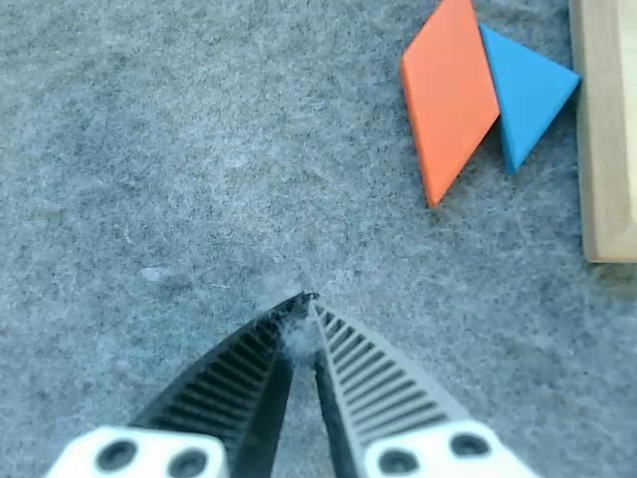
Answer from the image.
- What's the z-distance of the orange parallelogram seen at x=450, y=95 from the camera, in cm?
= 13.4
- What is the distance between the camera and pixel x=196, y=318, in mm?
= 146
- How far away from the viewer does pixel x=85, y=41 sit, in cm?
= 17.2
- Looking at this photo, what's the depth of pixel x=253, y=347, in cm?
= 10.7
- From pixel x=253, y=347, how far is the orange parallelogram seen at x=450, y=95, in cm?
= 9.2
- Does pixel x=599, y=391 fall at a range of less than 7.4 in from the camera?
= Yes.
